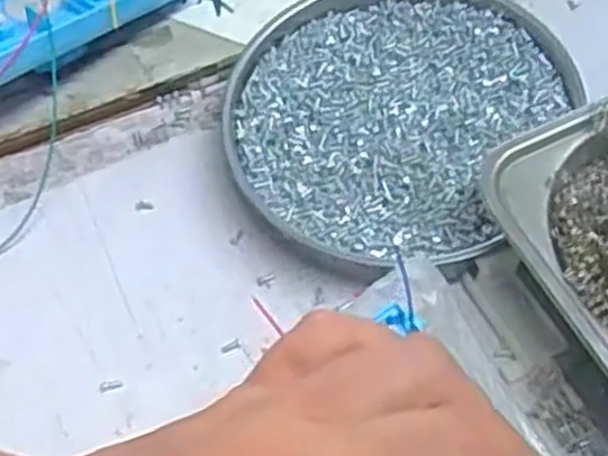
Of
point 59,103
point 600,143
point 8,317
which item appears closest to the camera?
point 600,143

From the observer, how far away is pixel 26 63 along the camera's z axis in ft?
1.114

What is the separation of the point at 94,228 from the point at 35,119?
5.7cm

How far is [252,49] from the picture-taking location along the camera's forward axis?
1.170 feet

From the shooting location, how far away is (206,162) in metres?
0.359

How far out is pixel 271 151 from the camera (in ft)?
1.130

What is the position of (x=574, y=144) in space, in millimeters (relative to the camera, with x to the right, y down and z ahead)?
(95, -29, 299)

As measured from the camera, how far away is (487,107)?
0.343 m

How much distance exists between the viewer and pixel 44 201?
355 mm

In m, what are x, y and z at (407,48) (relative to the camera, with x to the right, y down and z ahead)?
(0.044, -0.076, 0.366)

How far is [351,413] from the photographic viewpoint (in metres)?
0.185

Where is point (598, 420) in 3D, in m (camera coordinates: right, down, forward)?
(0.098, 0.064, 0.288)

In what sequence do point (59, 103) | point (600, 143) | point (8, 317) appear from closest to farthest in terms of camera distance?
point (600, 143) < point (8, 317) < point (59, 103)

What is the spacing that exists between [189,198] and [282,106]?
0.053m

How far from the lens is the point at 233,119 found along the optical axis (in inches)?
13.62

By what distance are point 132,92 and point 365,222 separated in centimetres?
12.0

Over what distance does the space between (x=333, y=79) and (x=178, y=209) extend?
84 mm

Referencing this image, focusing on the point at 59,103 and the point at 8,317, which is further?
the point at 59,103

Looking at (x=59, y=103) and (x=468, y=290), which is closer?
(x=468, y=290)

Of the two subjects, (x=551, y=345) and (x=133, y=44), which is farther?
(x=133, y=44)

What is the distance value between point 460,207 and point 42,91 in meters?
0.182

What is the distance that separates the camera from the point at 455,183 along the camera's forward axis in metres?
0.327

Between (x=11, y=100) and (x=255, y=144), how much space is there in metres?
0.109
